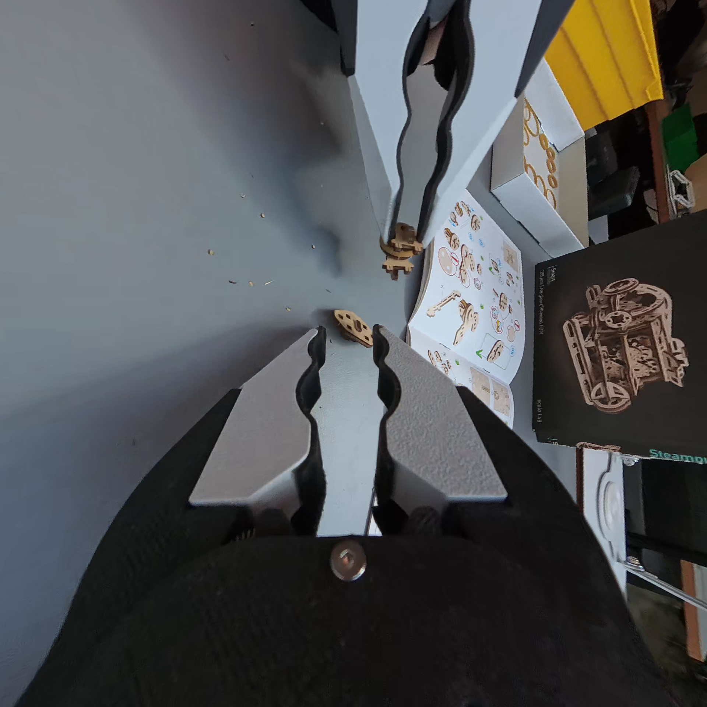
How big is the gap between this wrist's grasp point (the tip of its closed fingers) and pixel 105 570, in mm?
121

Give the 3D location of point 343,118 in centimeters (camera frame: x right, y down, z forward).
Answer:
(-0.6, -14.9, 18.9)

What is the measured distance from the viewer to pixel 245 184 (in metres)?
0.146

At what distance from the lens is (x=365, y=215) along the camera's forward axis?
192mm

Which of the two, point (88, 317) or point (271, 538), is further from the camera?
point (88, 317)

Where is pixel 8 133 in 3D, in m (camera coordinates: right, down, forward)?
(-0.114, -0.073, 0.098)

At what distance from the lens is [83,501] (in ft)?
0.328

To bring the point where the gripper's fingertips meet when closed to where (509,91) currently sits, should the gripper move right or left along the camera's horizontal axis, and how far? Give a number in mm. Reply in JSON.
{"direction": "right", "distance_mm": 62}

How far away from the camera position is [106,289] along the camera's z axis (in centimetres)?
10.9

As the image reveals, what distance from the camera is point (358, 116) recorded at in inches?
4.74

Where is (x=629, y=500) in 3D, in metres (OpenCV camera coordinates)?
(0.963, 0.513, 1.035)

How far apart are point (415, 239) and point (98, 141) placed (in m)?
0.134

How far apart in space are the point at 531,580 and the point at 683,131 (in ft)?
8.194

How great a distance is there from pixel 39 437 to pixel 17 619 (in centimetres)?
5.3

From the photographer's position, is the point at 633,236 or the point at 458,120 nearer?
the point at 458,120

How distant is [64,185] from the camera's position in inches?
4.15

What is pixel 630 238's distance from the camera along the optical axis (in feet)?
0.902

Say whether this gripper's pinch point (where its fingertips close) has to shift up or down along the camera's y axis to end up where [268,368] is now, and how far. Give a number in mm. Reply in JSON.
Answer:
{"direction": "down", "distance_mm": 18}

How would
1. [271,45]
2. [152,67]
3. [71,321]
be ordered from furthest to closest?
[271,45]
[152,67]
[71,321]

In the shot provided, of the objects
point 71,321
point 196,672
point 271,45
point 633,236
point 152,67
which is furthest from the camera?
point 633,236

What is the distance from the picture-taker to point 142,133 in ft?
0.398

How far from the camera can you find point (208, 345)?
0.128 metres

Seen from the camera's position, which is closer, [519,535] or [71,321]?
[519,535]

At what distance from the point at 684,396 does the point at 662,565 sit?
1.391 metres

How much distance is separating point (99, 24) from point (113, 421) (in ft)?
0.506

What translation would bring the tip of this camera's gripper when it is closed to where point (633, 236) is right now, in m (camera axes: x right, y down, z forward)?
(0.260, -0.094, 0.120)

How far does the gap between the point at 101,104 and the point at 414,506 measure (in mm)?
179
